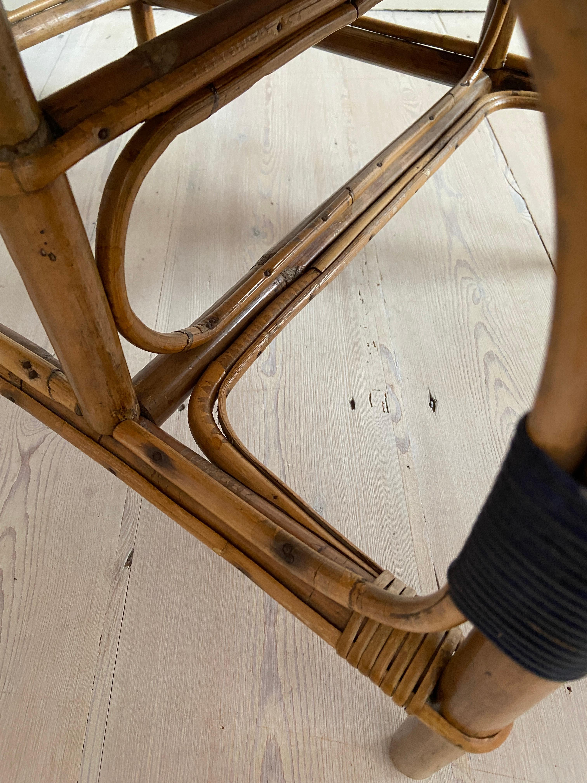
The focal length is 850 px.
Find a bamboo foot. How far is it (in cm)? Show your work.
Location: (420, 750)
Edge pixels: (391, 738), (454, 760)
Span in the image = √((454 - 391)² + (760 - 738)²) = 67 px
Physical span ≈ 3.3 cm
Depth = focal length · physical span / span in the image = 850 · 3.3 / 67 = 41.9 cm
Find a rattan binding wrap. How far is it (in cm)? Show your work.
Location: (408, 666)
Edge pixels: (355, 612), (484, 752)
Span in the image = √((484 - 355)² + (752 - 612)²) = 190 px
Physical span ≈ 8.0 cm
Depth = focal length · physical span / span in the image = 850 · 8.0 / 190 = 35.8 cm
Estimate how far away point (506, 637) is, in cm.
28.9
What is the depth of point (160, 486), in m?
0.410
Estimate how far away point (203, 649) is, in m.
0.500
